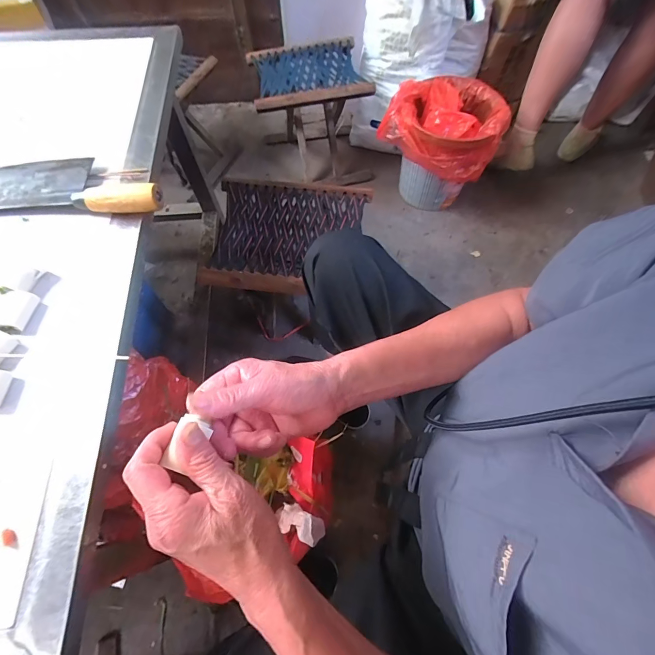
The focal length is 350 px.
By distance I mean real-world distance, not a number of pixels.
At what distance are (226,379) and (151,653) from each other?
0.70m

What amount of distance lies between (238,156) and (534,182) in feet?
3.20

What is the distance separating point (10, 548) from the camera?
27.6 centimetres

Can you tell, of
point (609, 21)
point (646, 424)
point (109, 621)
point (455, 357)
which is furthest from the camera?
point (609, 21)

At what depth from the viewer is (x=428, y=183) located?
3.361 feet

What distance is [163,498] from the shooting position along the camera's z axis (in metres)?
0.22

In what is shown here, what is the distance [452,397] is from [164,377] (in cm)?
47.3

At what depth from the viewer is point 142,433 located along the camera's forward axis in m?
0.59

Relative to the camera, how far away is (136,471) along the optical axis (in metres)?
0.22

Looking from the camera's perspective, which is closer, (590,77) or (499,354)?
(499,354)

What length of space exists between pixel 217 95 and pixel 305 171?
1.736 feet

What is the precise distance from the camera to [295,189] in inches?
29.51

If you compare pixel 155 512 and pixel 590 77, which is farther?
pixel 590 77

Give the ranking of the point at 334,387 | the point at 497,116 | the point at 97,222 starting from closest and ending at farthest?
1. the point at 334,387
2. the point at 97,222
3. the point at 497,116

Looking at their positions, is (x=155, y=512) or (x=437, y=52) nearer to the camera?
(x=155, y=512)

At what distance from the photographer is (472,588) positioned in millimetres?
253

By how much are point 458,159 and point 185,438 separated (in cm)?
94.4

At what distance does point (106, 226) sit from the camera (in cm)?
40.6

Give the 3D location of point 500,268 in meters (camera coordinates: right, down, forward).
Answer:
(0.504, -0.173, 1.013)

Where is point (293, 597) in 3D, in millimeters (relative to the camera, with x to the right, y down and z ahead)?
(-22, 177, 228)

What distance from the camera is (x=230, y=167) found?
1127 millimetres

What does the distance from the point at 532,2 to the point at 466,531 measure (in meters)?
1.28

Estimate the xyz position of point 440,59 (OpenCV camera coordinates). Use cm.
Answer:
(31.7, -75.1, 97.2)
